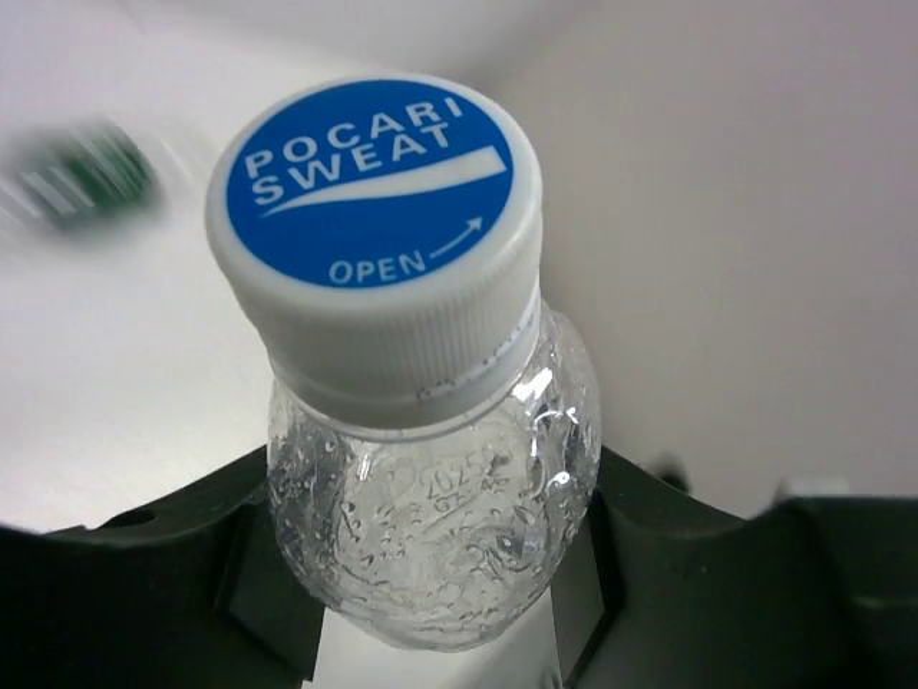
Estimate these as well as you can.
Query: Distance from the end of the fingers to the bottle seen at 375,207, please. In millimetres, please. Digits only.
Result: 95
